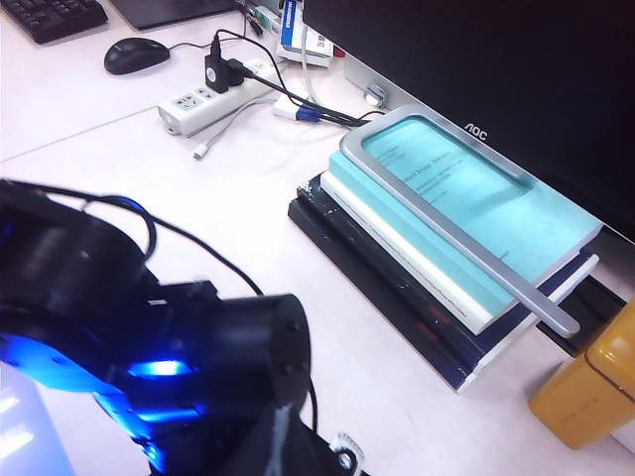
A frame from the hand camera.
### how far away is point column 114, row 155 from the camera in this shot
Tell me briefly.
From where the picture was taken, point column 114, row 155 is about 0.643 m away.

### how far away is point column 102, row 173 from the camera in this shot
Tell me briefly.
From where the picture was taken, point column 102, row 173 is about 0.620 m away.

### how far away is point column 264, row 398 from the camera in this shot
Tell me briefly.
From where the picture was taken, point column 264, row 398 is about 0.198 m away.

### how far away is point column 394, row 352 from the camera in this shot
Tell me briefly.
From where the picture was taken, point column 394, row 352 is about 0.481 m away.

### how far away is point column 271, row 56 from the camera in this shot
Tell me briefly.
From where the picture was taken, point column 271, row 56 is about 0.830 m away.

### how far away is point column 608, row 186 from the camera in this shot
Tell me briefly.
From where the picture was taken, point column 608, row 186 is about 0.351 m away.

